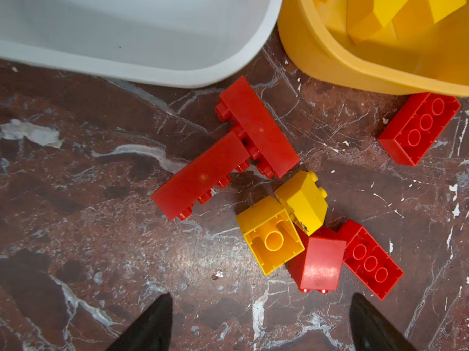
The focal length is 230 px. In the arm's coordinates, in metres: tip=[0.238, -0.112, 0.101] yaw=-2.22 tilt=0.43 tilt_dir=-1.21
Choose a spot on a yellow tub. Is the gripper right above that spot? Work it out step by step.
Yellow tub: pixel (467, 54)
Where the gripper would land: (230, 233)
Error right in the image ≈ 0.172 m
Error up in the image ≈ 0.128 m
Image right, in the arm's axes = (cos(yaw), sin(yaw)) = (cos(-2.22), sin(-2.22)) = (-0.605, -0.797)
Image up, in the arm's axes = (-sin(yaw), cos(yaw)) = (0.797, -0.605)
Move = error right × image right + error up × image up = 0.172 × (-0.605, -0.797) + 0.128 × (0.797, -0.605) = (-0.002, -0.215) m
Target = tip + move = (0.238, -0.112) + (-0.002, -0.215) = (0.236, -0.327) m
Length of the move = √((-0.002)² + (-0.215)²) = 0.215 m
Lined up (within 0.02 m)? 0.215 ≥ 0.02, so no
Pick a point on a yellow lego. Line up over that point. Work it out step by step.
Yellow lego: pixel (272, 237)
Where the gripper would land: (230, 233)
Error right in the image ≈ 0.023 m
Error up in the image ≈ 0.008 m
Image right, in the arm's axes = (cos(yaw), sin(yaw)) = (cos(-2.22), sin(-2.22)) = (-0.605, -0.797)
Image up, in the arm's axes = (-sin(yaw), cos(yaw)) = (0.797, -0.605)
Move = error right × image right + error up × image up = 0.023 × (-0.605, -0.797) + 0.008 × (0.797, -0.605) = (-0.008, -0.023) m
Target = tip + move = (0.238, -0.112) + (-0.008, -0.023) = (0.230, -0.135) m
Length of the move = √((-0.008)² + (-0.023)²) = 0.024 m
Lined up before the move (within 0.02 m)? 0.024 ≥ 0.02, so no
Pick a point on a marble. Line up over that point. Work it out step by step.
Marble: pixel (60, 249)
Where the gripper would land: (230, 233)
Error right in the image ≈ -0.117 m
Error up in the image ≈ -0.001 m
Image right, in the arm's axes = (cos(yaw), sin(yaw)) = (cos(-2.22), sin(-2.22)) = (-0.605, -0.797)
Image up, in the arm's axes = (-sin(yaw), cos(yaw)) = (0.797, -0.605)
Move = error right × image right + error up × image up = -0.117 × (-0.605, -0.797) + (-0.001) × (0.797, -0.605) = (0.070, 0.094) m
Target = tip + move = (0.238, -0.112) + (0.070, 0.094) = (0.308, -0.018) m
Length of the move = √(0.070² + 0.094²) = 0.117 m
Lined up before the move (within 0.02 m)? 0.117 ≥ 0.02, so no
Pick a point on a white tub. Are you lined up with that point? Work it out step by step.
White tub: pixel (166, 31)
Where the gripper would land: (230, 233)
Error right in the image ≈ -0.042 m
Error up in the image ≈ 0.136 m
Image right, in the arm's axes = (cos(yaw), sin(yaw)) = (cos(-2.22), sin(-2.22)) = (-0.605, -0.797)
Image up, in the arm's axes = (-sin(yaw), cos(yaw)) = (0.797, -0.605)
Move = error right × image right + error up × image up = -0.042 × (-0.605, -0.797) + 0.136 × (0.797, -0.605) = (0.134, -0.049) m
Target = tip + move = (0.238, -0.112) + (0.134, -0.049) = (0.372, -0.161) m
Length of the move = √(0.134² + (-0.049)²) = 0.143 m
Lined up (within 0.02 m)? 0.143 ≥ 0.02, so no
